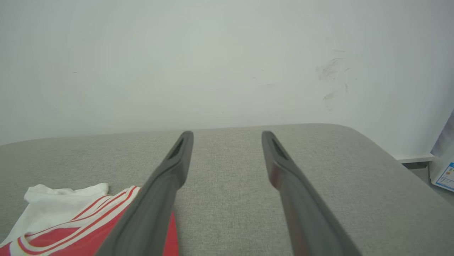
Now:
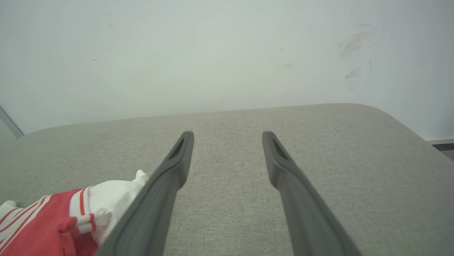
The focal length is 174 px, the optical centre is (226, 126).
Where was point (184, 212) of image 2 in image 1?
hidden
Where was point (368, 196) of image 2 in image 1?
[344, 219]
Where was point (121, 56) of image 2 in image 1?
[104, 69]
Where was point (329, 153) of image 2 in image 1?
[307, 175]
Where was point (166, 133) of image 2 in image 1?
[145, 151]
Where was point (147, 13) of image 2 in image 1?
[133, 29]
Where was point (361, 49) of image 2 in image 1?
[338, 73]
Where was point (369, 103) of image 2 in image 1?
[346, 123]
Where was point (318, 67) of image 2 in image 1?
[298, 88]
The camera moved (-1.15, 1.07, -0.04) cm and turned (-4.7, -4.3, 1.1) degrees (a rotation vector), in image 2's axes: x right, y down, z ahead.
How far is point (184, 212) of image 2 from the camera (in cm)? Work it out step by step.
Same point in image 1: hidden, so can't triangulate
Depth ≈ 23.1 cm
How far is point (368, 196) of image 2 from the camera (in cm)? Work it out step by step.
Same point in image 1: (344, 219)
Lens distortion: too large to triangulate
Depth ≈ 22.1 cm
